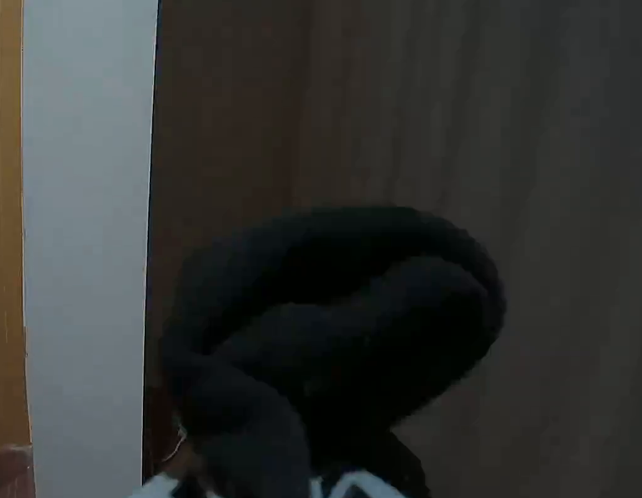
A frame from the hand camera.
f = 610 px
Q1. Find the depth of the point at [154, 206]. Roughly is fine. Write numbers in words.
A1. One thousand eight hundred eighty-five millimetres.

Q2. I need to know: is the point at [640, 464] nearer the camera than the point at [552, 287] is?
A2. Yes.

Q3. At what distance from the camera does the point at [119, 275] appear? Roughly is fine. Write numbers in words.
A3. One thousand thirty-two millimetres.

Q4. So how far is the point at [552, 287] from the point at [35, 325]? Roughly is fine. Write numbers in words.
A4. Nine hundred three millimetres.

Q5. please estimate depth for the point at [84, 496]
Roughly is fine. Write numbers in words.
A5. One thousand one hundred eight millimetres.

